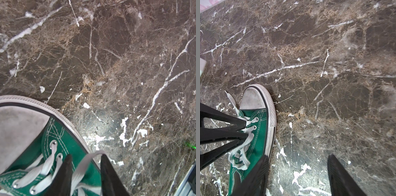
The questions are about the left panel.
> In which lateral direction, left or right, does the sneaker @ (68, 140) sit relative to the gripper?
My answer: left.
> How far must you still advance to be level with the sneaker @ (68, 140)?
The sneaker @ (68, 140) is 37 millimeters ahead.
